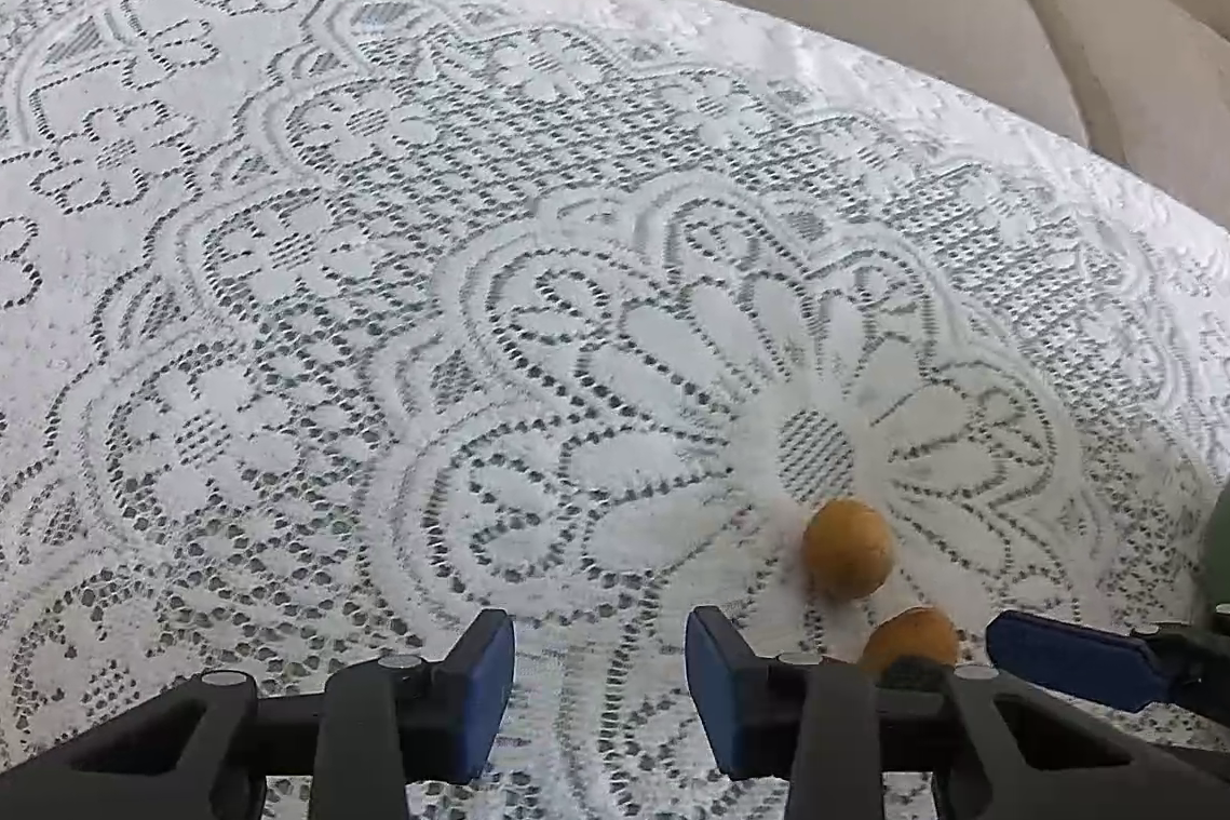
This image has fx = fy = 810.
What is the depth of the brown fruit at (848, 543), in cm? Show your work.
Real size ≈ 2.7 cm
Opposite edges: (848, 499), (848, 599)
Apparent size = 599 - 499 = 100 px
Depth = focal length · real size / apparent size = 810 · 2.7 / 100 = 21.9 cm
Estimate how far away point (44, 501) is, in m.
0.180
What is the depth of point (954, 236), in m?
0.325
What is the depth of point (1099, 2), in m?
0.631
